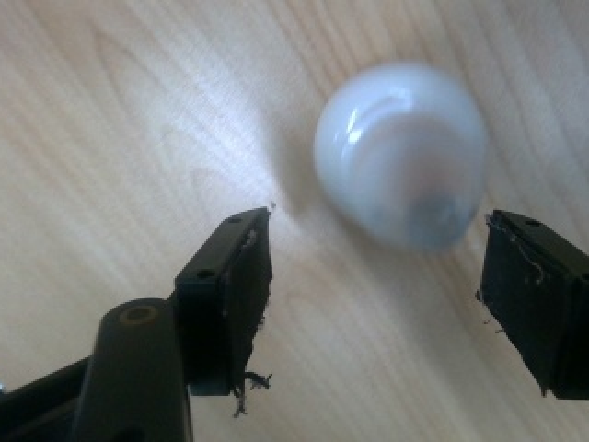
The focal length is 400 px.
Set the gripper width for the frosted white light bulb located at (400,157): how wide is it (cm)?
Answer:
5.2 cm.
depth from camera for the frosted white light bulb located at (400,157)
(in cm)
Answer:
12.1 cm.
